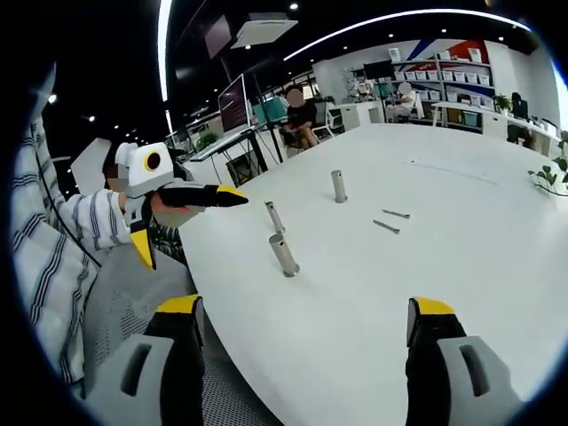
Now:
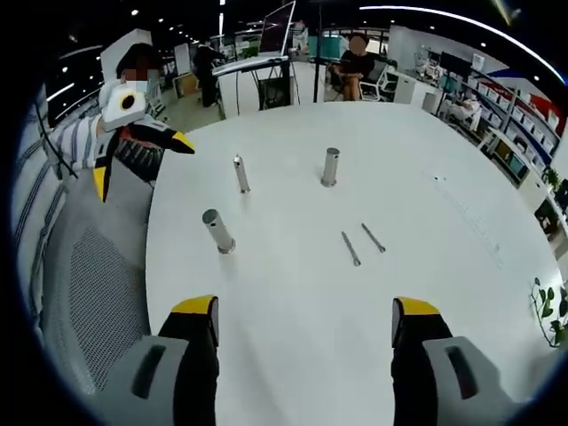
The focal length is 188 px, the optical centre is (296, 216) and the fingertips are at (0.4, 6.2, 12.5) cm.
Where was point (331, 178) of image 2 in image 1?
[343, 195]
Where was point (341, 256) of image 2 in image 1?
[382, 233]
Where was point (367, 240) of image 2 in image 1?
[393, 216]
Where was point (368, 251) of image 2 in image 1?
[398, 222]
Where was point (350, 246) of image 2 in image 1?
[384, 225]
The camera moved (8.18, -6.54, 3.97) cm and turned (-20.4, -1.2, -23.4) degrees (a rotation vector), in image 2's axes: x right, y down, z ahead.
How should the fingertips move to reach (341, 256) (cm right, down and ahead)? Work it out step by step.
Same point in image 1: (382, 233)
Lens distortion: too large to triangulate
Estimated depth ~ 23.2 cm
Right of the camera ~ 5.7 cm
Down from the camera ~ 5.0 cm
Offset = (right, down, depth) - fingertips = (5.7, 5.0, 23.2) - (0.4, 6.2, 12.5) = (5.3, -1.2, 10.7) cm
If I closed now, would that point be between the fingertips? no
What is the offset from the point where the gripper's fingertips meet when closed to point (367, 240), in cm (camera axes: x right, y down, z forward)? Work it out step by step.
Same point in image 1: (393, 216)
Lens distortion: too large to triangulate
Estimated depth ~ 24.6 cm
Right of the camera ~ 9.9 cm
Down from the camera ~ 3.2 cm
Offset = (right, down, depth) - fingertips = (9.9, 3.2, 24.6) - (0.4, 6.2, 12.5) = (9.5, -3.0, 12.1) cm
If I closed now, would that point be between the fingertips? no
